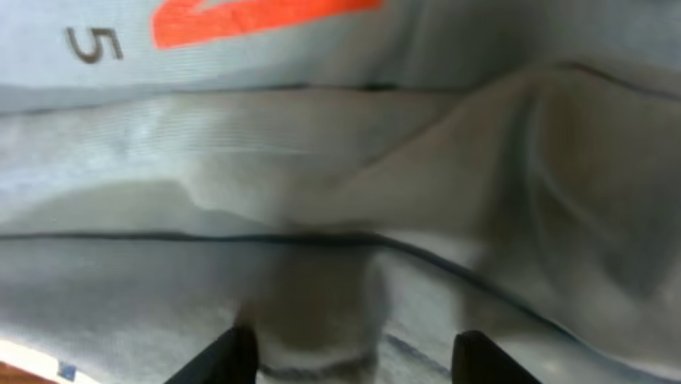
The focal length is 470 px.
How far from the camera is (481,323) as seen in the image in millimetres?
114

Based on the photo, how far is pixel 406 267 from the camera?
11.5cm

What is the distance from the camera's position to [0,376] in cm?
17.8

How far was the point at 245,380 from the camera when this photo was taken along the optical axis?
91 mm

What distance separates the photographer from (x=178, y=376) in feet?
0.237

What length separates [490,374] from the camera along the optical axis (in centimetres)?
7.3

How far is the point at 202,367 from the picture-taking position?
75mm

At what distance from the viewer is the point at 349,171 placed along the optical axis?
4.35 inches
